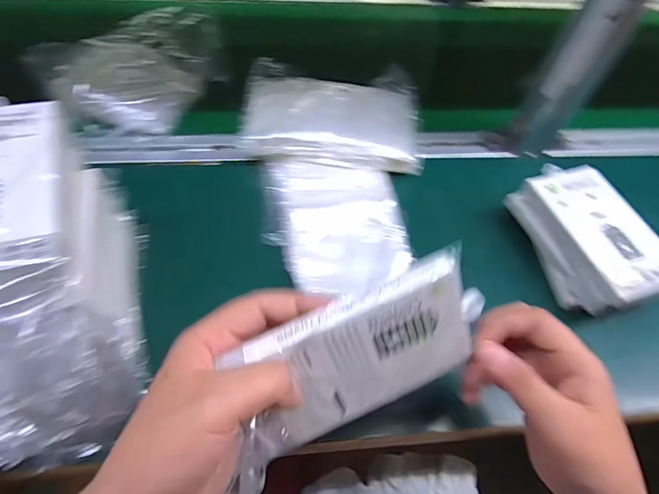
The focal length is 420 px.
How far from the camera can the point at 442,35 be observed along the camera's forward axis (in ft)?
2.30

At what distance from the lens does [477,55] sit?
0.69 metres

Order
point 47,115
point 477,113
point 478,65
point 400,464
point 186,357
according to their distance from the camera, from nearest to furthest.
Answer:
1. point 186,357
2. point 47,115
3. point 400,464
4. point 477,113
5. point 478,65

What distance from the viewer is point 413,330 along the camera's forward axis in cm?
22.8

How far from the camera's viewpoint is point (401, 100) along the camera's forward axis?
1.597 ft

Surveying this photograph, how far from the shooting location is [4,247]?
21.7 centimetres

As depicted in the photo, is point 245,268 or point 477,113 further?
point 477,113

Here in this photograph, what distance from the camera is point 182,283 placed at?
372 mm

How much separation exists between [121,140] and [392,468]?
44.6 cm

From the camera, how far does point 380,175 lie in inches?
18.05

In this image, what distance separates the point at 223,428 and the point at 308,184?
0.981 feet

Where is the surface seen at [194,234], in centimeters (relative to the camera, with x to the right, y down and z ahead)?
(-12.6, -1.2, 39.1)

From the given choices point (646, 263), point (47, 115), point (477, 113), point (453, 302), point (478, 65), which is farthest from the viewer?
point (478, 65)

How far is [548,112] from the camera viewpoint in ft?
1.51

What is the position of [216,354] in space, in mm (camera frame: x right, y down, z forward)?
(-57, 54, 209)

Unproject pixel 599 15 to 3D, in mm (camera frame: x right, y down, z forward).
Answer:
(238, -204, 368)

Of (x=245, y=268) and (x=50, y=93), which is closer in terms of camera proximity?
(x=245, y=268)

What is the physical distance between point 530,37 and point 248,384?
68.0cm

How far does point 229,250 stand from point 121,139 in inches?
7.27

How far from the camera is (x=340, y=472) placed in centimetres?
43.7

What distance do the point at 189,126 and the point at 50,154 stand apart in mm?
246

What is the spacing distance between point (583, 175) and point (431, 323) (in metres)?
0.29
